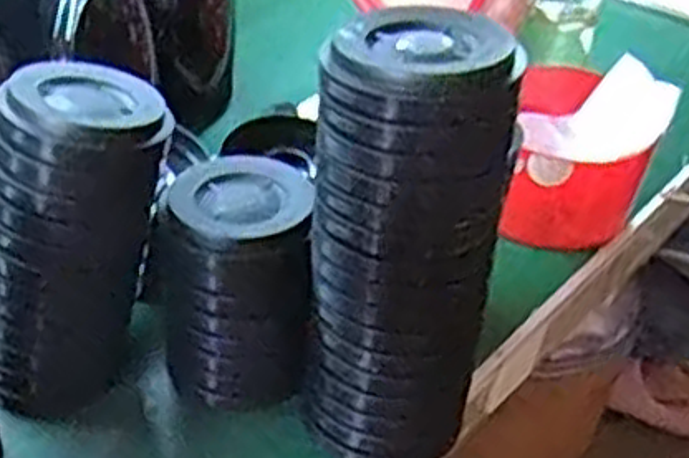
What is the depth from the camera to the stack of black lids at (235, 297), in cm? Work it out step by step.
Edge pixels: (236, 155), (228, 409)
Physical size parallel to the image plane ~ 20.2 cm
Size in the image = sqrt((236 - 228)**2 + (409 - 155)**2) = 254 px
Focal length ~ 1030 px
Distance = focal length * physical size / size in the image = 1030 * 20.2 / 254 = 81.9 cm
